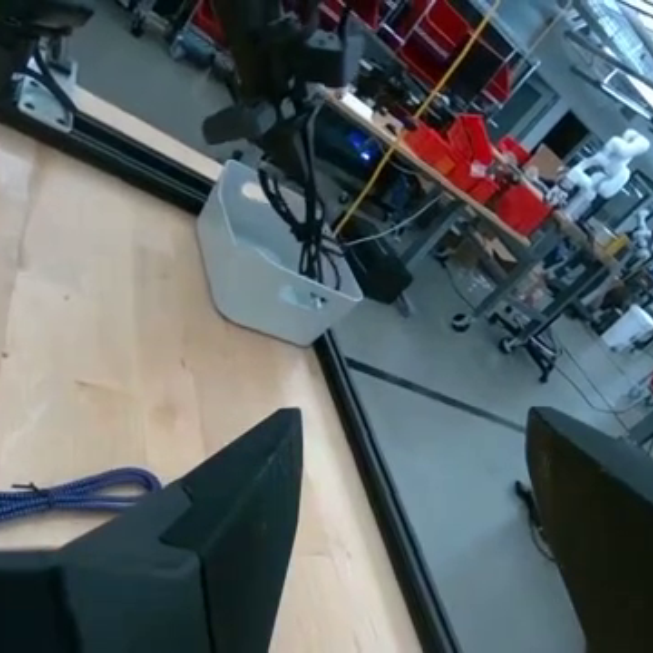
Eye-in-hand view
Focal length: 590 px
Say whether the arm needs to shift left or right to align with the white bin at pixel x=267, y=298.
left

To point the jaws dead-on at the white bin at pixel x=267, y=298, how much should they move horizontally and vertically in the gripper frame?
left 93 millimetres, then down 108 millimetres

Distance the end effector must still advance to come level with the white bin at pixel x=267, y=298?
approximately 422 millimetres

